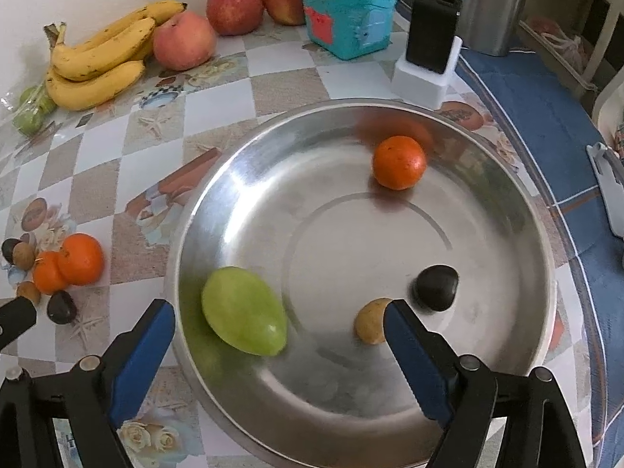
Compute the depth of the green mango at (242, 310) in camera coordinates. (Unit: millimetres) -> 139 mm.
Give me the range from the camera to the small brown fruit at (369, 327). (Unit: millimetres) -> 141 mm.
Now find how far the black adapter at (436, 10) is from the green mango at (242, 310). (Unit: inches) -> 9.4 in.
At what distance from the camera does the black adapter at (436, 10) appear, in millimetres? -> 148 mm.
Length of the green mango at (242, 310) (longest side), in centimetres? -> 5.3 cm.
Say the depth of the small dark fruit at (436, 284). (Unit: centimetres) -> 14.2 cm.
